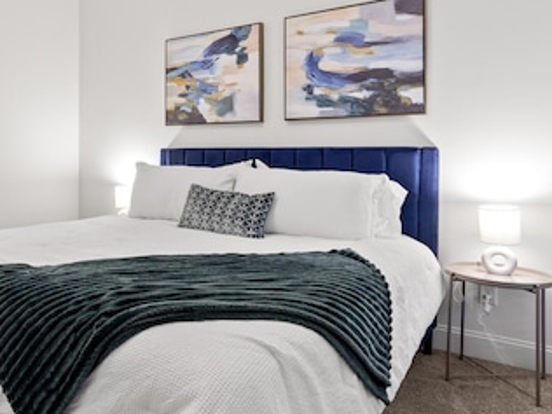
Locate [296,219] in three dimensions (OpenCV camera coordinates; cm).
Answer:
(9, 6, 285)

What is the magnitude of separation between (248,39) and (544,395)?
2.62 metres

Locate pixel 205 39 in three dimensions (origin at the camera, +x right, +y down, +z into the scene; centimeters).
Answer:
(-55, -129, 375)

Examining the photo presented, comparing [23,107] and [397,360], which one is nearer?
[397,360]

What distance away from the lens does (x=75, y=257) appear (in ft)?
6.67

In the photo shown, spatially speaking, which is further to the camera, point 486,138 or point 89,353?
point 486,138

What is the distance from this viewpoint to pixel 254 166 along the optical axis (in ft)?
11.1

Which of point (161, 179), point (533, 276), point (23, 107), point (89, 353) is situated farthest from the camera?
point (23, 107)

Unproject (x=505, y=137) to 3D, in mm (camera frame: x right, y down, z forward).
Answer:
(1168, -385, 2987)

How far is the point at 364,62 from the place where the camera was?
3.23 meters

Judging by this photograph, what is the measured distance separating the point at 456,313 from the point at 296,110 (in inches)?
60.1

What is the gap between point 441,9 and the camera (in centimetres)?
306

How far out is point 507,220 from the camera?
278 centimetres

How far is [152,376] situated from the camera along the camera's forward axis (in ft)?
3.77

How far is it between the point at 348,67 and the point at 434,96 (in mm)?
526

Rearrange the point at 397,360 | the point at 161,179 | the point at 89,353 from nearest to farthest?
the point at 89,353 < the point at 397,360 < the point at 161,179

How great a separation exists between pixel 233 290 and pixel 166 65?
285 centimetres

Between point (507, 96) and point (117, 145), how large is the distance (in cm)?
289

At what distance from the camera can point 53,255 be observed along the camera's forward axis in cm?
206

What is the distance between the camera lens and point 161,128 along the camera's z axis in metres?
4.05

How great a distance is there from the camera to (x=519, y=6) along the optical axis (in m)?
2.90

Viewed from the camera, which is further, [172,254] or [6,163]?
[6,163]

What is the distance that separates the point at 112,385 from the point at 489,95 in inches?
102
